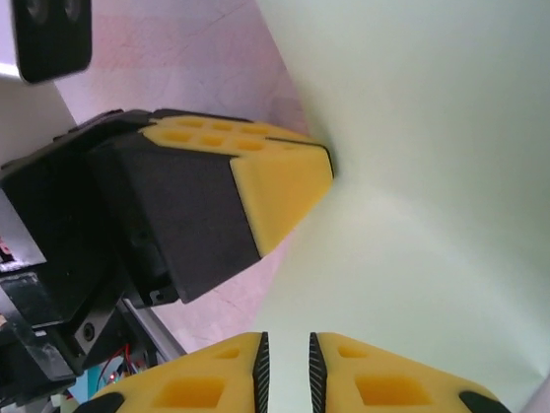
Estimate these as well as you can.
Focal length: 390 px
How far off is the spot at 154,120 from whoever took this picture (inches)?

5.5 inches

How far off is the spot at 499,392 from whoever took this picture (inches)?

4.3 inches

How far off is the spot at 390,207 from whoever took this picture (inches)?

5.0 inches

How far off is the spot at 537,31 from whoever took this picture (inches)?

3.3 inches

